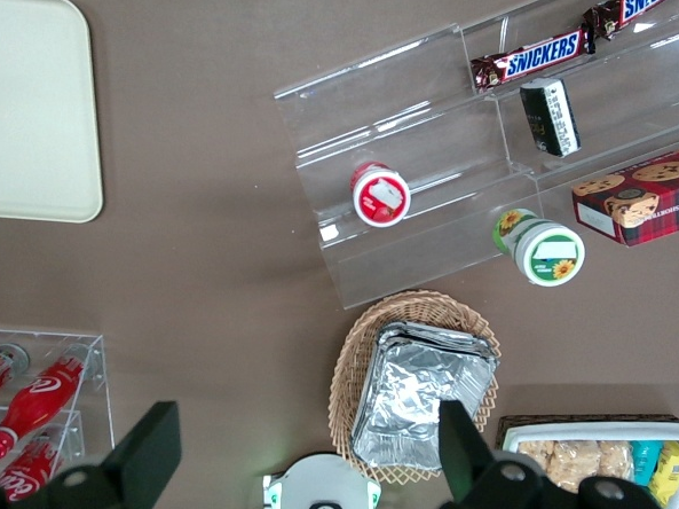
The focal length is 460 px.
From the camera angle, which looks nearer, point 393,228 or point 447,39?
point 447,39

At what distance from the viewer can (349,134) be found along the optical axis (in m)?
0.55

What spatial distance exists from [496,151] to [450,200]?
0.08 meters

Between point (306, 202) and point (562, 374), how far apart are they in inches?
17.99

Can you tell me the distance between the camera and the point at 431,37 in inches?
20.50

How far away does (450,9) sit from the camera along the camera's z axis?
515 millimetres

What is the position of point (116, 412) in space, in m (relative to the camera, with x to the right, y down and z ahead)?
(-0.324, 0.229, 0.669)

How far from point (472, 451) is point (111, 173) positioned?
56.4 cm

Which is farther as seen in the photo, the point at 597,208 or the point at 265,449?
the point at 265,449

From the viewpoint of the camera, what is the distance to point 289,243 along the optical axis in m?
0.60

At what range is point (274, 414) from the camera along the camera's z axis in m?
0.68

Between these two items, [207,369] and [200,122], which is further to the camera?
[207,369]

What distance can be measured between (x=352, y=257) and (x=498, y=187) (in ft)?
0.66

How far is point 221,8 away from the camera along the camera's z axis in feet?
1.65

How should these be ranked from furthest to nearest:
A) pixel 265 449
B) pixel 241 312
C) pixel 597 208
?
pixel 265 449 > pixel 241 312 > pixel 597 208

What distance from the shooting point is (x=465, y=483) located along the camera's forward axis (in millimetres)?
114

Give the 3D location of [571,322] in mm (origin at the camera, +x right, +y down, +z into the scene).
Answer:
(332, 97, 651)

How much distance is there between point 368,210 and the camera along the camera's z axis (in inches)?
16.55

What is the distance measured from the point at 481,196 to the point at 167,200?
395 mm

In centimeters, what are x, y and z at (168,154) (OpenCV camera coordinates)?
(-20.8, -12.2, 55.4)

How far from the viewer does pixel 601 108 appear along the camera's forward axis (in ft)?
1.80

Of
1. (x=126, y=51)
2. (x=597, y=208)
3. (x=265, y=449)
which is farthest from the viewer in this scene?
(x=265, y=449)

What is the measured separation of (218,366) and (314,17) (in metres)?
0.47
